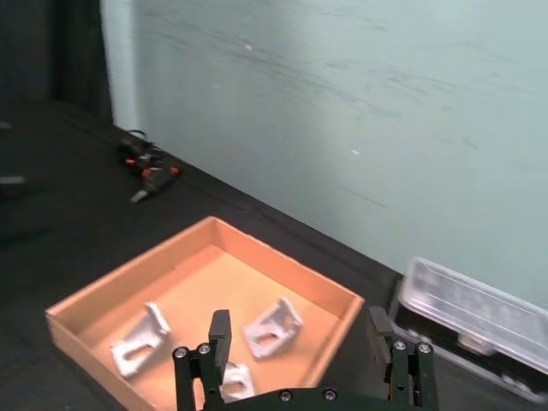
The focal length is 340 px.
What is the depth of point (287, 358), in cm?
31.3
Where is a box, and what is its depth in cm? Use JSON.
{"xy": [128, 278], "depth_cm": 32.3}
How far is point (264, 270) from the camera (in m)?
0.40
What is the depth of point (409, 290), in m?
0.36
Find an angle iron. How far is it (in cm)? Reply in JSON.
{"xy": [273, 325], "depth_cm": 32.7}
